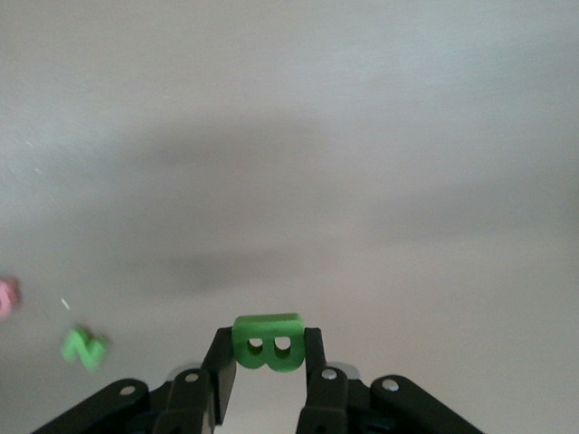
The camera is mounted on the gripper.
depth of the surface at (424, 268)	30 cm
depth of the surface at (189, 233)	29 cm
depth of the surface at (215, 77)	25 cm
